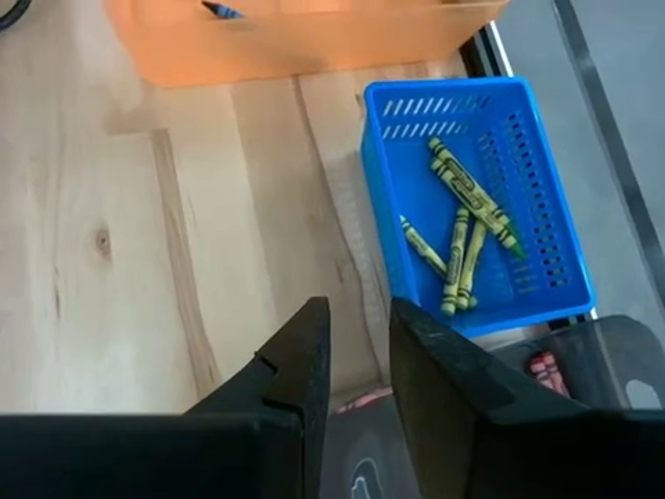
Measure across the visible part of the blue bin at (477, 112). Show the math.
Real span ≈ 11.3 cm
Opposite edges: (377, 220), (559, 179)
Span in pixels = √((559 − 377)² + (220 − 179)²) = 187 px
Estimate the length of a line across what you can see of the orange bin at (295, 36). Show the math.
Real span ≈ 22.9 cm
Opposite edges: (123, 43), (462, 43)
Span in pixels = 462 − 123 = 339 px
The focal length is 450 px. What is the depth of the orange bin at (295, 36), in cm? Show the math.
Depth = focal length × real span ÷ span in pixels = 450 × 22.9 ÷ 339 = 30.4 cm
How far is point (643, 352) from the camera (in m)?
0.239
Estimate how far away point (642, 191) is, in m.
1.450
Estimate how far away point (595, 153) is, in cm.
144.5
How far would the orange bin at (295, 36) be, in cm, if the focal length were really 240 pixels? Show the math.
Depth = focal length × real span ÷ span in pixels = 240 × 22.9 ÷ 339 = 16.2 cm
